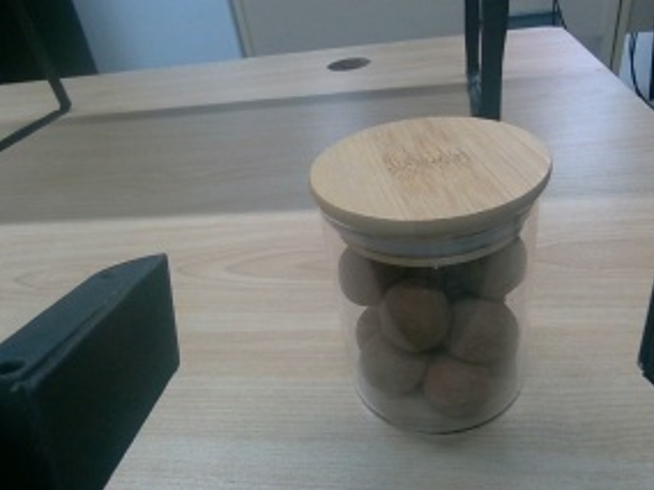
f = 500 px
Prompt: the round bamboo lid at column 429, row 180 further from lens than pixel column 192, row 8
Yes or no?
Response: No.

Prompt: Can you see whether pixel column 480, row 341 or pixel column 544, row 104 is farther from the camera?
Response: pixel column 544, row 104

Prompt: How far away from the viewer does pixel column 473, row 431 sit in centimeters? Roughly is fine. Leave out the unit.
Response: 16

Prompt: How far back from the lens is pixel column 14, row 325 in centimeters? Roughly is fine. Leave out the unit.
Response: 26

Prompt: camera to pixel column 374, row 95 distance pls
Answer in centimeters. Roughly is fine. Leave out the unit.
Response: 49

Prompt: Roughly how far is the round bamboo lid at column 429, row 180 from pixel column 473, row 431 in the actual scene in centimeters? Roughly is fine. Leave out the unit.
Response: 8

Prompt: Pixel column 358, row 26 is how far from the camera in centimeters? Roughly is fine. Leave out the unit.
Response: 164

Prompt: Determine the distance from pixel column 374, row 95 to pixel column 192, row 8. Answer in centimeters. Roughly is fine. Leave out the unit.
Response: 146

